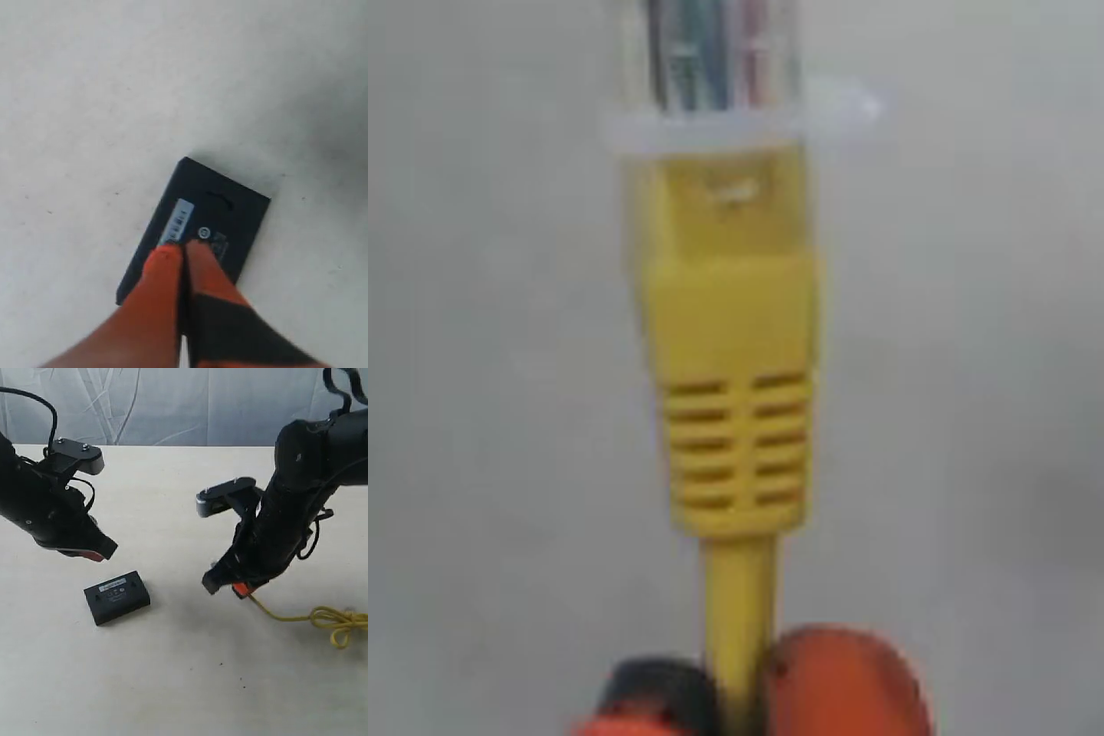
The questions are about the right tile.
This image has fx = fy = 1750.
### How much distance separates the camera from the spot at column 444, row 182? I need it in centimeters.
17.6 cm

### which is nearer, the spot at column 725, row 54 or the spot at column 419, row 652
the spot at column 725, row 54

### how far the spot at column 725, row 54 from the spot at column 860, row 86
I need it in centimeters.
6.6 cm

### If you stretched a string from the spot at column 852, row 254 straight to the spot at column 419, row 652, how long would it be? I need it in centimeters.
6.2 cm

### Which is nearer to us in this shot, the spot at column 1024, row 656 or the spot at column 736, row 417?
the spot at column 736, row 417

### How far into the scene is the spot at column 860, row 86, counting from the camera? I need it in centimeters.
17.2 cm

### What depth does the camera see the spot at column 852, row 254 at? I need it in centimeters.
17.4 cm

